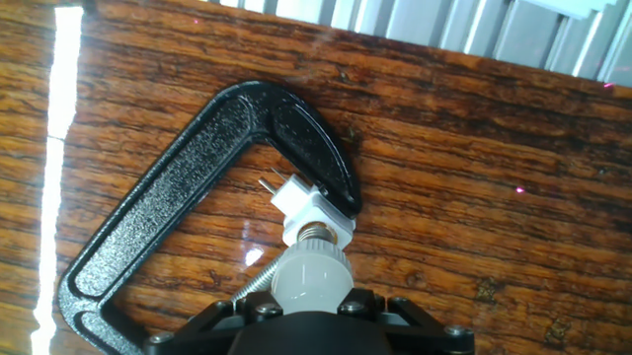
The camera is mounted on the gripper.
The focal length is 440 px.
The surface at (70,318) appears at a camera distance of 39.7cm.
Relative to the camera, the surface at (22,272) is deeper than the surface at (330,65) by 7.4cm.
The surface at (330,65) lies at a distance from the surface at (70,318) of about 31.6cm.
Taking depth into account, the surface at (22,272) and the surface at (145,147) are 17.5cm apart.
Of the two, the surface at (88,215) and the surface at (380,27), the farther is the surface at (88,215).
The distance from the camera to the surface at (145,147) is 35.6cm.
A string stretched from the surface at (306,87) to the surface at (380,27) would measure 6.8cm.
